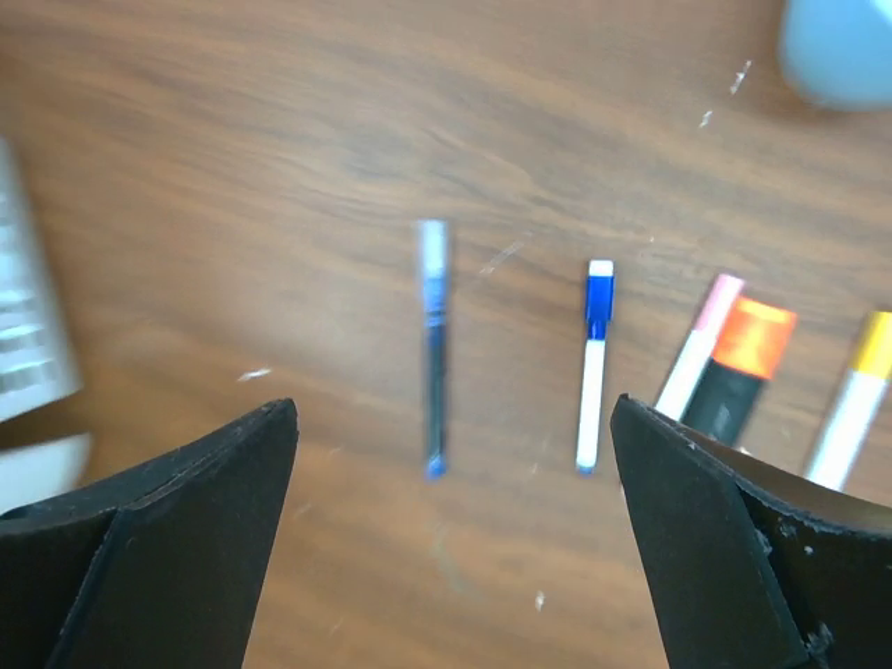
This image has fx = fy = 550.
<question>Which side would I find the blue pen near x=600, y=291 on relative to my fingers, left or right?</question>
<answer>right</answer>
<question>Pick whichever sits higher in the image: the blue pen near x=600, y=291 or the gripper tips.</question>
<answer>the blue pen near x=600, y=291</answer>
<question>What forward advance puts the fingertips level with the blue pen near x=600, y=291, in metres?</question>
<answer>0.117 m</answer>
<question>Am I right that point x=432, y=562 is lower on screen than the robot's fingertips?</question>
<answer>yes</answer>
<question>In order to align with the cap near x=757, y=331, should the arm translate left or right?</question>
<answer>right</answer>
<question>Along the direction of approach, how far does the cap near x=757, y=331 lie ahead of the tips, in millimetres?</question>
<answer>90 mm</answer>
